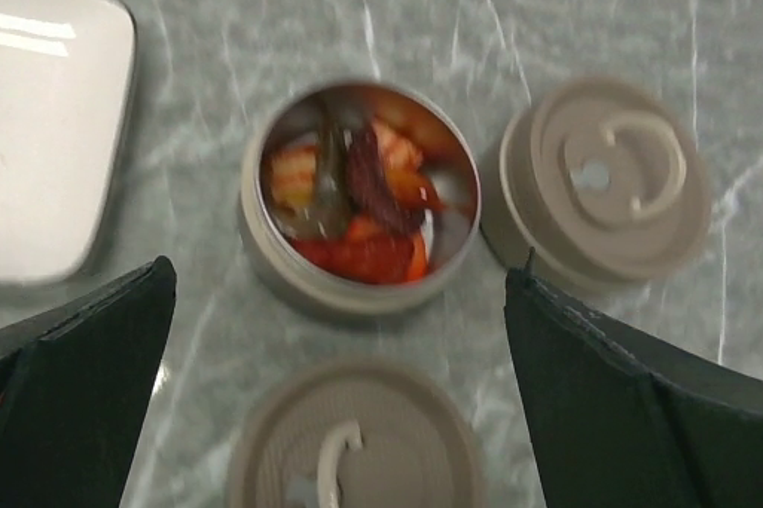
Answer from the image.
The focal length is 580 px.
lateral offset of the white plate located at (11,64) from the gripper fingers? Roughly is fine.

16 cm to the left

Robot, how far forward along the gripper's pointing direction is the white plate located at (11,64) from your fingertips? Roughly is fine.

15 cm

Estimate the camera's range to the lid located at (354,465). Roughly is fine.

26 cm

The food located at (351,205): how far in front of the fingers, along the direction the hand points? Roughly is fine.

10 cm

